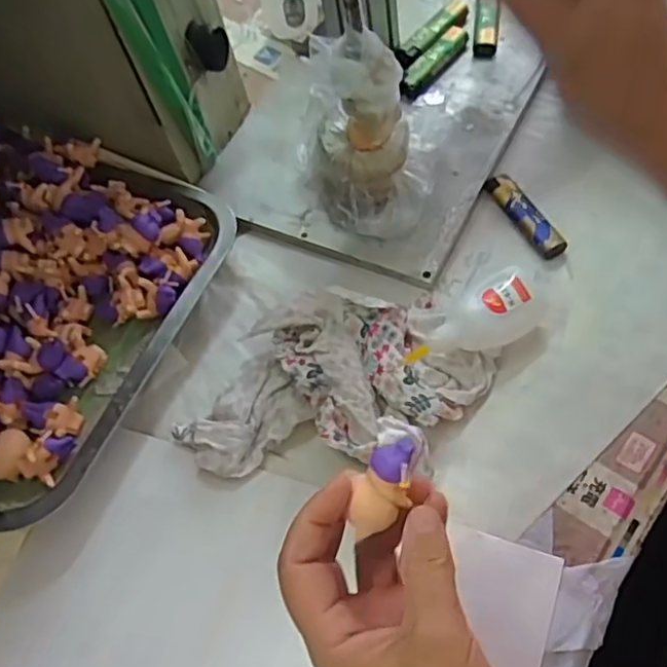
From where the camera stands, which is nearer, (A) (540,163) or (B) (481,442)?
(B) (481,442)

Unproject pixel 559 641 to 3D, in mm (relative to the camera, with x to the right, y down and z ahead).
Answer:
(123, 169, 316)

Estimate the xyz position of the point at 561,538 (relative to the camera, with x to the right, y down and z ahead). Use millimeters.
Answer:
(133, 120, 345)

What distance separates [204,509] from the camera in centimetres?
38.5

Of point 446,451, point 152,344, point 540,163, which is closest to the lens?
point 446,451

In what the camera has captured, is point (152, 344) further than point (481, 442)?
Yes

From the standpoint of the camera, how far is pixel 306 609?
0.840ft

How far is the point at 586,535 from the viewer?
34.4 centimetres

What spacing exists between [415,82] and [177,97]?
187 mm

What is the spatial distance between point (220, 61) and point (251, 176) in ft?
0.257

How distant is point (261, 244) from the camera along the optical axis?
1.625 ft

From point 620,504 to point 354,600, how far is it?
17.5 cm

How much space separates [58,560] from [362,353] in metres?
0.217

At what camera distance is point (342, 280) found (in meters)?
0.469

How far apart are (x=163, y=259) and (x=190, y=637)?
0.251m

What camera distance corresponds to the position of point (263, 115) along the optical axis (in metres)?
0.565

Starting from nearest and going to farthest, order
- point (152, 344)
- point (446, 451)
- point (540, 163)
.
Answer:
point (446, 451) → point (152, 344) → point (540, 163)

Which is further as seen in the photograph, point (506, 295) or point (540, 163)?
point (540, 163)

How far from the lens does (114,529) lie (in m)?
0.384

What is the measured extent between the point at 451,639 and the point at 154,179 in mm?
401

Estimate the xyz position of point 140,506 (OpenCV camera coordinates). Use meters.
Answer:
(-0.114, 0.107, 0.390)

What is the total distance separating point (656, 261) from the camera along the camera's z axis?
1.382ft

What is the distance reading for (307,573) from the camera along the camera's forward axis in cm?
26.4
